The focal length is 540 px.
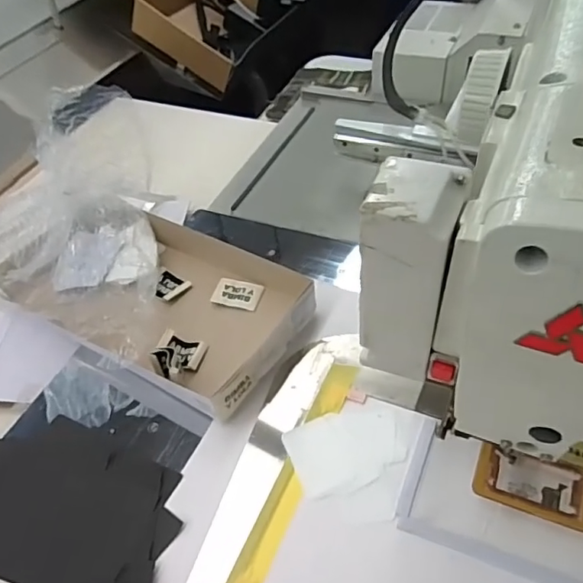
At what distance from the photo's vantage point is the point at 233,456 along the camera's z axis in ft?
1.455

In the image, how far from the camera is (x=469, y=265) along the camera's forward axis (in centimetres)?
25.7

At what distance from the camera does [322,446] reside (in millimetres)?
435

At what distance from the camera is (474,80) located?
0.415 m

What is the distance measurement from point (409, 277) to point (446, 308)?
0.100 feet

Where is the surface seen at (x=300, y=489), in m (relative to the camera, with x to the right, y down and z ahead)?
(0.007, 0.156, 0.413)

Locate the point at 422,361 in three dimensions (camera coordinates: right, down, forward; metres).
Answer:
(0.079, 0.043, 0.323)

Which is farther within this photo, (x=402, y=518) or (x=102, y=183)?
(x=102, y=183)

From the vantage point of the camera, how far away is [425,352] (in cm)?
31.9

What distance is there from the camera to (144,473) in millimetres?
434

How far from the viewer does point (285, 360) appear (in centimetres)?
49.9

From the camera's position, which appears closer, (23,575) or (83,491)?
(23,575)

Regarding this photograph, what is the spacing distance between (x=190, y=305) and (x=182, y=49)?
0.960 m

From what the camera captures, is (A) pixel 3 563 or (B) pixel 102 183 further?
(B) pixel 102 183

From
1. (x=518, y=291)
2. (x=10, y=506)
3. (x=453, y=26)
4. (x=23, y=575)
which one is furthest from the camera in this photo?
(x=453, y=26)

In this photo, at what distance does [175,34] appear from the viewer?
1.303 m

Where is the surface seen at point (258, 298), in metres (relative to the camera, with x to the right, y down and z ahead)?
(-0.034, 0.009, 0.554)

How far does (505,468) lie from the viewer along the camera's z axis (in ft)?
1.355

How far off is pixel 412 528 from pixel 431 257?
231 mm

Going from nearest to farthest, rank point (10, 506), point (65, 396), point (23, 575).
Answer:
1. point (23, 575)
2. point (10, 506)
3. point (65, 396)

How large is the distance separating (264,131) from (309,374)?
1.651 ft

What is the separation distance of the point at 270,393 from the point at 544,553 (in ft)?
0.804

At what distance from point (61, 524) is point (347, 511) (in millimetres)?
220
